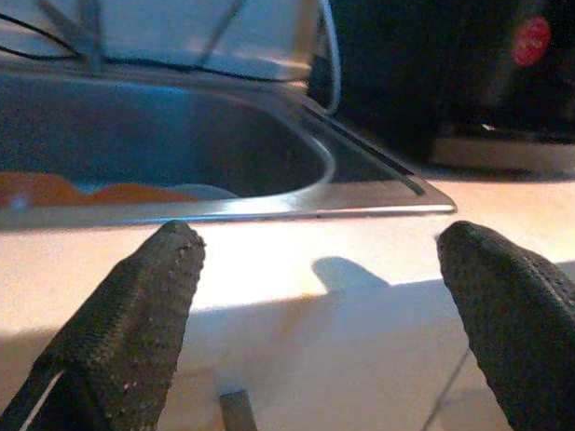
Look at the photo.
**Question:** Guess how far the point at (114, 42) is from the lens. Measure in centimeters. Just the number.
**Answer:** 53.5

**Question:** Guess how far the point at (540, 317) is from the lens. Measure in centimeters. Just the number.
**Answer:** 6.4

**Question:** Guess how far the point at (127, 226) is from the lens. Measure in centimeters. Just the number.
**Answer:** 15.0

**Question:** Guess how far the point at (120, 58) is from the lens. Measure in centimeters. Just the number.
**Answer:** 54.1

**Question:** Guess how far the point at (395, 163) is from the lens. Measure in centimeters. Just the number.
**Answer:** 31.0

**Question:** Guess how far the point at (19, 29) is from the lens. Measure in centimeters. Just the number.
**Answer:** 48.6

